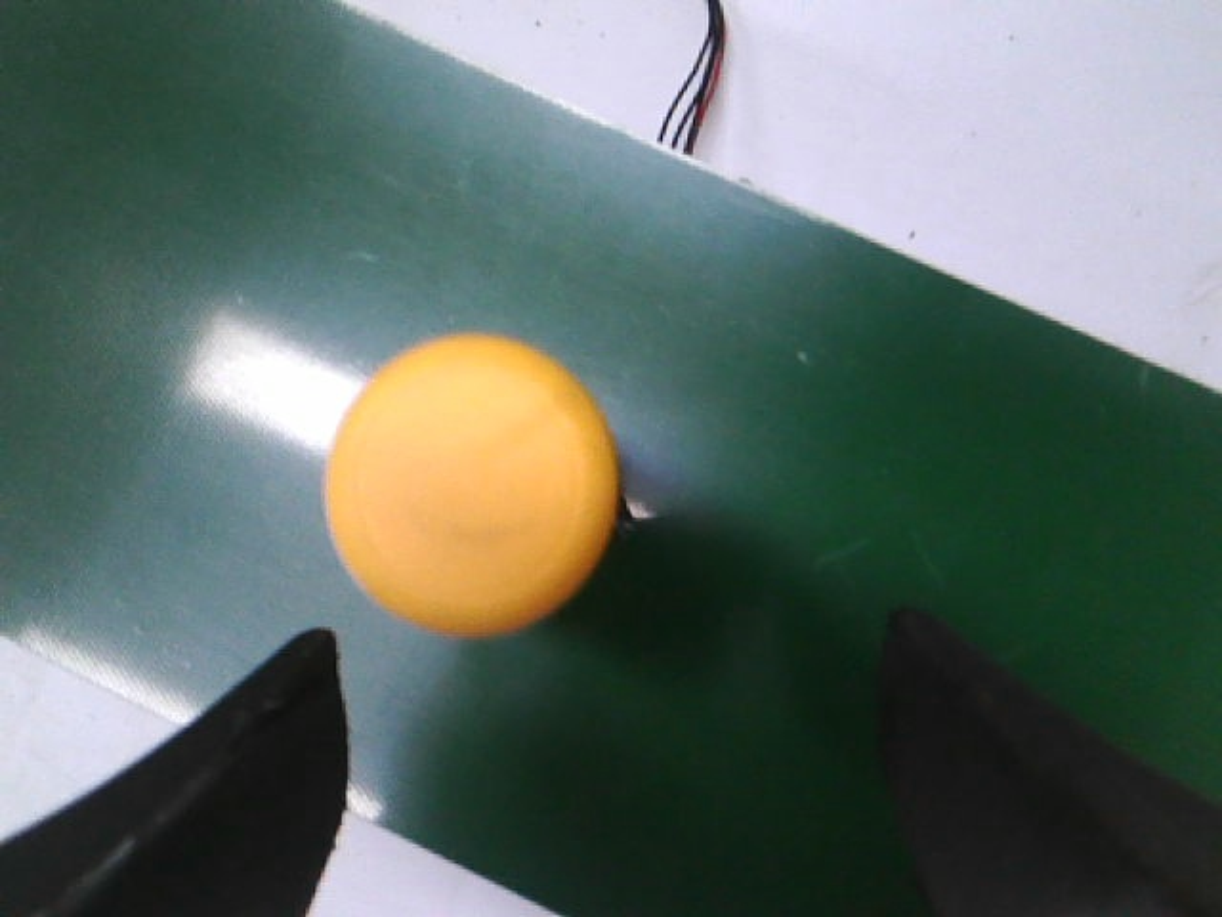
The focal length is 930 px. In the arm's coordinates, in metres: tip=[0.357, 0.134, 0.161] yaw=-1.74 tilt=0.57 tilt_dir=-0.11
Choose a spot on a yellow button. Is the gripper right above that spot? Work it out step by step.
Yellow button: pixel (472, 482)
Going straight down, the gripper lands at: (635, 670)
Gap right in the picture ≈ -0.015 m
Gap up in the picture ≈ 0.025 m
Picture right, in the arm's axes = (cos(yaw), sin(yaw)) = (cos(-1.74), sin(-1.74)) = (-0.168, -0.986)
Picture up, in the arm's axes = (-sin(yaw), cos(yaw)) = (0.986, -0.168)
Move = gap right × picture right + gap up × picture up = -0.015 × (-0.168, -0.986) + 0.025 × (0.986, -0.168) = (0.027, 0.011) m
Goal = tip + move = (0.357, 0.134) + (0.027, 0.011) = (0.384, 0.145) m
Length of the move = √(0.027² + 0.011²) = 0.029 m
Lined up (within 0.02 m)? 0.029 ≥ 0.02, so no
